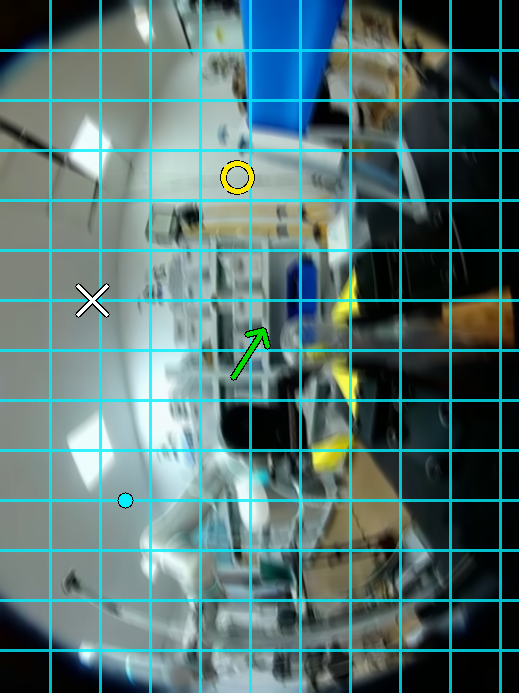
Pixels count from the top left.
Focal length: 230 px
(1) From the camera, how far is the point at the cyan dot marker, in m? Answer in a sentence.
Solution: It's roughly 2.10 m from the lens.
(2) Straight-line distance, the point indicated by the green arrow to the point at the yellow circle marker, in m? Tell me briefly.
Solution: Best guess: 1.78 m.
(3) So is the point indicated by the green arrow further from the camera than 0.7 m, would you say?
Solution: Yep.
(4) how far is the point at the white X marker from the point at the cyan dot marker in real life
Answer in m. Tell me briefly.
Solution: Best guess: 2.51 m.
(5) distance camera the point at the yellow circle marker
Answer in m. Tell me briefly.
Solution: 2.06 m, roughly.
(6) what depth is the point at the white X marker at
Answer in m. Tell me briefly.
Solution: 1.89 m or so.
